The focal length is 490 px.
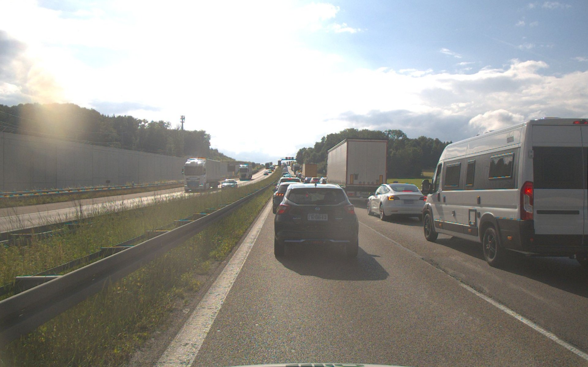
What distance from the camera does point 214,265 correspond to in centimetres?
899

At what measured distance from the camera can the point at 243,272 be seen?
27.4 feet

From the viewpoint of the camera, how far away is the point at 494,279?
25.6ft

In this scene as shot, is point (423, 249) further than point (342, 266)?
Yes

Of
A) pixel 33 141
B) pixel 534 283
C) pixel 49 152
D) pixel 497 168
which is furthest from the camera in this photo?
pixel 49 152

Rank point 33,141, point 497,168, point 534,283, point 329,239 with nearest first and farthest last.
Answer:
point 534,283
point 497,168
point 329,239
point 33,141

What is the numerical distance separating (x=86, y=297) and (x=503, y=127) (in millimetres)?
7772

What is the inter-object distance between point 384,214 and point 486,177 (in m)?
9.96

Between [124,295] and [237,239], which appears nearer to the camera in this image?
[124,295]

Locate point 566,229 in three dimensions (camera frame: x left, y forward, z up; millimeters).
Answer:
(-4366, 8072, -769)

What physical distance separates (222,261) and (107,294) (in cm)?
452

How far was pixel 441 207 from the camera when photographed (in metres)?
12.3

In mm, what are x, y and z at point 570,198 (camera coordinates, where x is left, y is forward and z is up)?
(-4427, 8061, -283)

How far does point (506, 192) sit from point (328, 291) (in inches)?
151

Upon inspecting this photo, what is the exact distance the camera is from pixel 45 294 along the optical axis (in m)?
3.60

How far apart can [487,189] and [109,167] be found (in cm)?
6705

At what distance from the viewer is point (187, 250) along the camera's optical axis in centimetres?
894

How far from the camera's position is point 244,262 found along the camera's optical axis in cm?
942

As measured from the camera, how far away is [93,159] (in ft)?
208

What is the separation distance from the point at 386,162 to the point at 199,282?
2459cm

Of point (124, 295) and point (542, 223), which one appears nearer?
point (124, 295)

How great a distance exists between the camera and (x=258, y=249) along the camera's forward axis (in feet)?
36.3

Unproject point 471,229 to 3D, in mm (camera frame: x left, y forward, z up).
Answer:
(-3614, 10349, -981)
